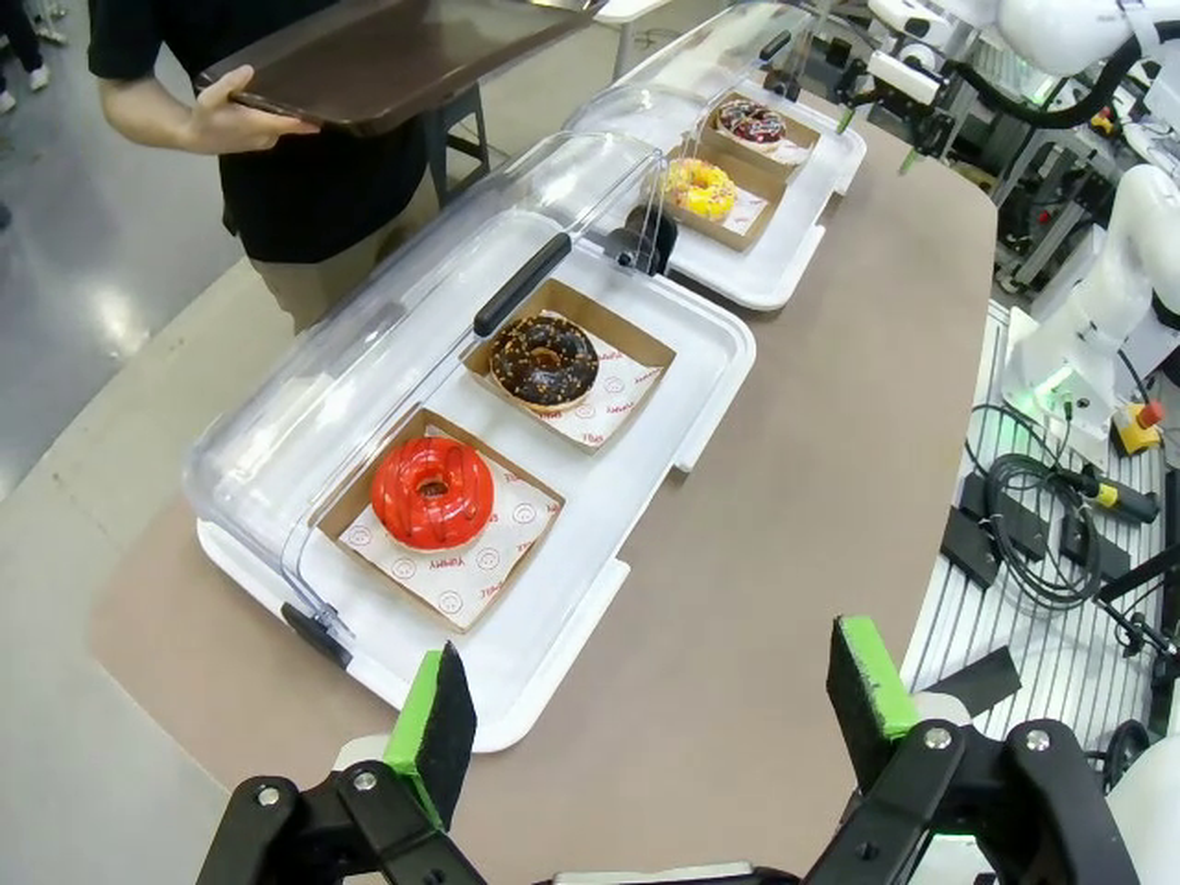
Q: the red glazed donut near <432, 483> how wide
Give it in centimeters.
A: Roughly 9.1 cm
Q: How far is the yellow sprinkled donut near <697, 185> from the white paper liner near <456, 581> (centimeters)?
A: Roughly 51.9 cm
